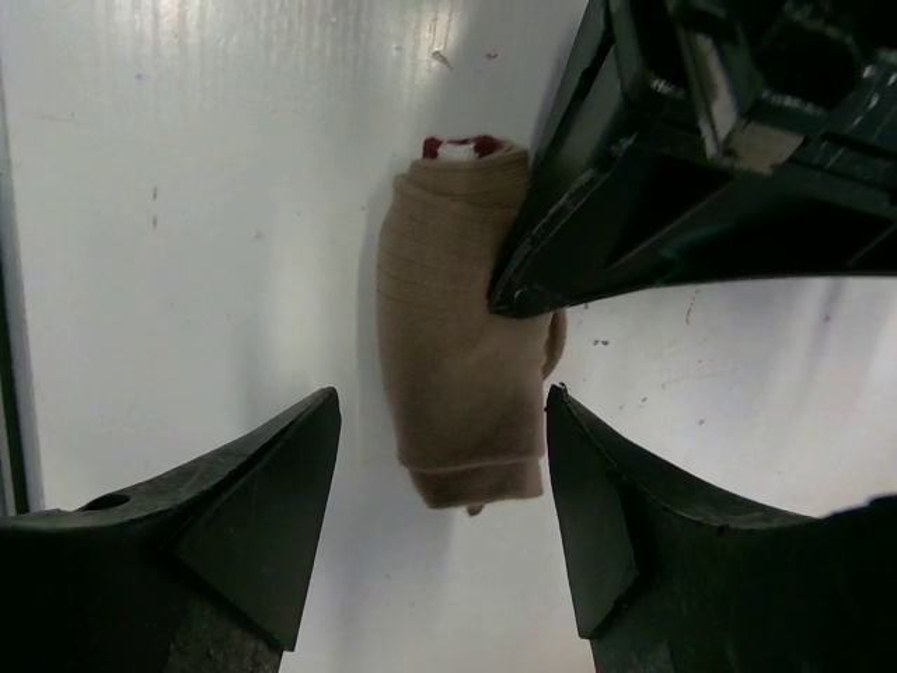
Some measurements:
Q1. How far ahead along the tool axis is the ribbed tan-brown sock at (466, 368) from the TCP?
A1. 10 millimeters

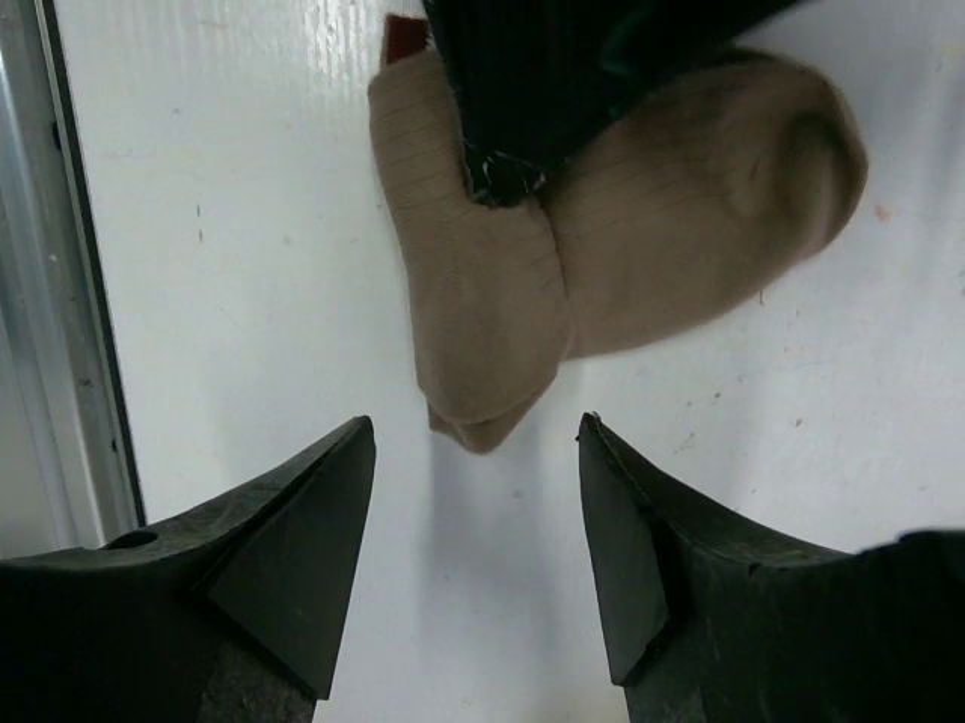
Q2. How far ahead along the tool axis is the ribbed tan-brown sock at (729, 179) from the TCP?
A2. 67 millimeters

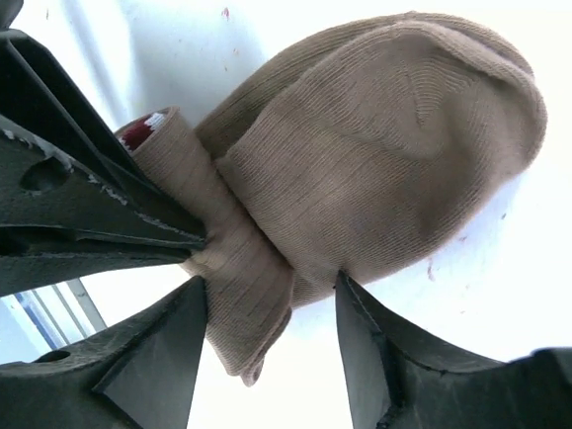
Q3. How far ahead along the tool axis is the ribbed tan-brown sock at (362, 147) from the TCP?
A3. 17 millimeters

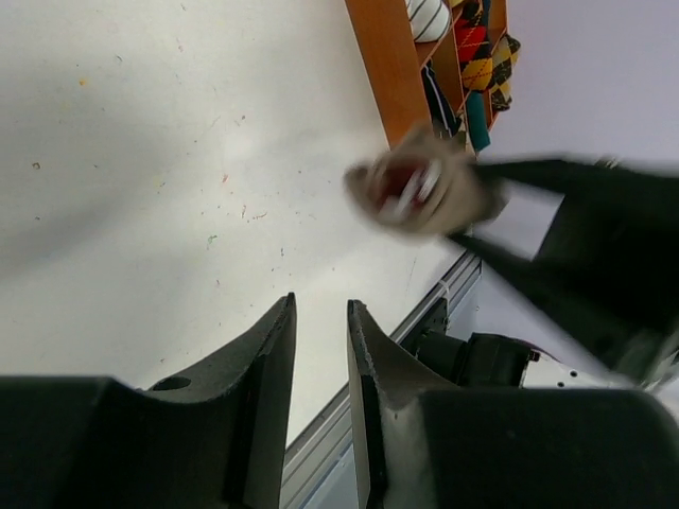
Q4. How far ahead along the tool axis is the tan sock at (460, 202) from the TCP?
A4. 52 millimeters

